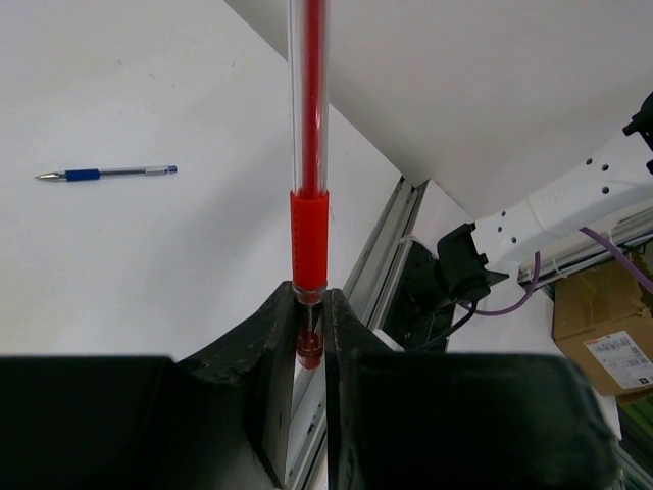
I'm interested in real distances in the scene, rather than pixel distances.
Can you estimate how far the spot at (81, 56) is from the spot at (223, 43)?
24 cm.
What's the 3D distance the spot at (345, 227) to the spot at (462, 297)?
19 cm.
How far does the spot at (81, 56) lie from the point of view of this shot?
46 cm.
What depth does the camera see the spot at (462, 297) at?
51 cm.
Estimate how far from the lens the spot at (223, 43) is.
64 cm.
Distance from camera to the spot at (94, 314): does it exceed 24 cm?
Yes.
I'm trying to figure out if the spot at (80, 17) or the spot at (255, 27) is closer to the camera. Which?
The spot at (80, 17).
